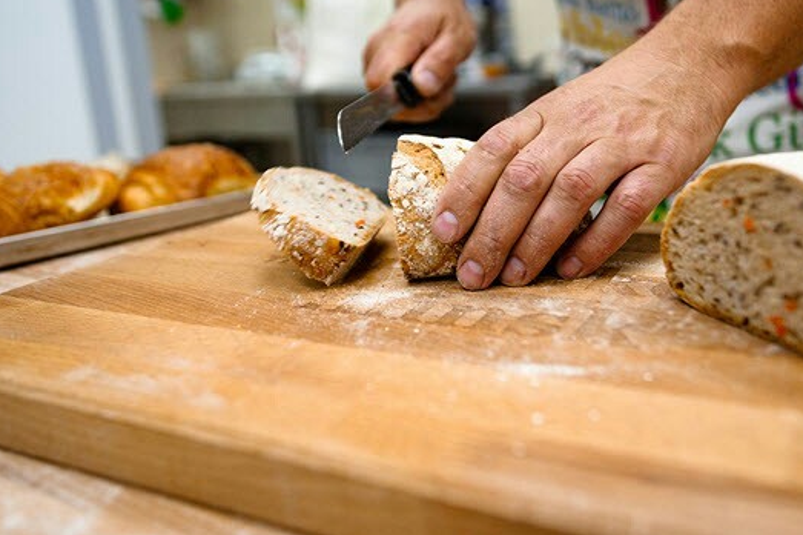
[INFO] the knife grip opening: 2.6 centimetres
[INFO] the loaf of bread at (x=422, y=199) measured width: 9.3 centimetres
